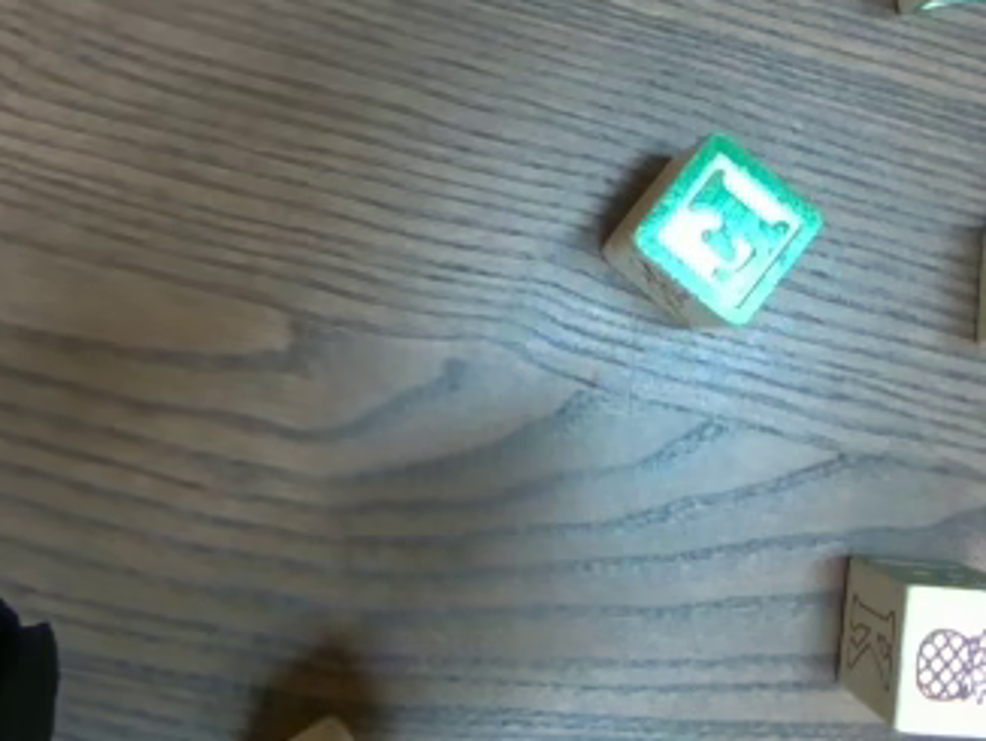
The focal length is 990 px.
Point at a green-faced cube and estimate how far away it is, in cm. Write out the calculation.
Position in the image: (715, 234)
Opposite edges: (651, 185), (775, 287)
Span in pixels = sqrt((775 - 651)**2 + (287 - 185)**2) = 161 px
Actual span ~ 3.3 cm
Depth = focal length * actual span / span in pixels = 990 * 3.3 / 161 = 20.3 cm
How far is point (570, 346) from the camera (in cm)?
22.8
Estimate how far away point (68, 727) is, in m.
0.213
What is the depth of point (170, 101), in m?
0.222
